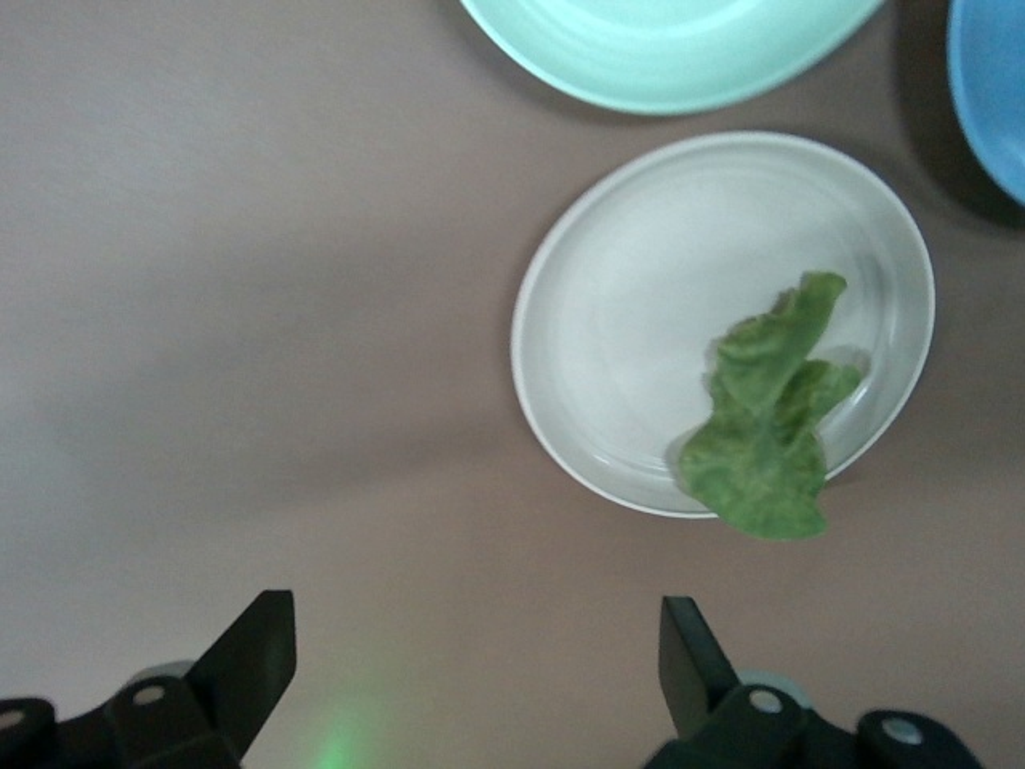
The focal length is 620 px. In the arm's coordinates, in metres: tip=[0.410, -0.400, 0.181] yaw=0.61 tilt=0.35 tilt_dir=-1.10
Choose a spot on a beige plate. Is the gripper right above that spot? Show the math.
Beige plate: at (623, 319)
Spot straight below the gripper: (511, 379)
Gap right in the picture ≈ 0.058 m
Gap up in the picture ≈ 0.023 m
Picture right, in the arm's axes = (cos(yaw), sin(yaw)) = (cos(0.61), sin(0.61)) = (0.820, 0.573)
Picture up, in the arm's axes = (-sin(yaw), cos(yaw)) = (-0.573, 0.820)
Move = gap right * picture right + gap up * picture up = 0.058 * (0.820, 0.573) + 0.023 * (-0.573, 0.820) = (0.034, 0.052) m
New position = tip + move = (0.410, -0.400) + (0.034, 0.052) = (0.444, -0.348) m
Distance to move = sqrt(0.034^2 + 0.052^2) = 0.062 m
Lined up (within 0.02 m)? 0.062 >= 0.02, so no
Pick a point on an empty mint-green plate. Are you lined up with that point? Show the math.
Empty mint-green plate: at (675, 48)
Spot straight below the gripper: (511, 379)
Gap right in the picture ≈ 0.071 m
Gap up in the picture ≈ 0.145 m
Picture right, in the arm's axes = (cos(yaw), sin(yaw)) = (cos(0.61), sin(0.61)) = (0.820, 0.573)
Picture up, in the arm's axes = (-sin(yaw), cos(yaw)) = (-0.573, 0.820)
Move = gap right * picture right + gap up * picture up = 0.071 * (0.820, 0.573) + 0.145 * (-0.573, 0.820) = (-0.025, 0.160) m
New position = tip + move = (0.410, -0.400) + (-0.025, 0.160) = (0.385, -0.240) m
Distance to move = sqrt((-0.025)^2 + 0.160^2) = 0.162 m
Lined up (within 0.02 m)? 0.162 >= 0.02, so no
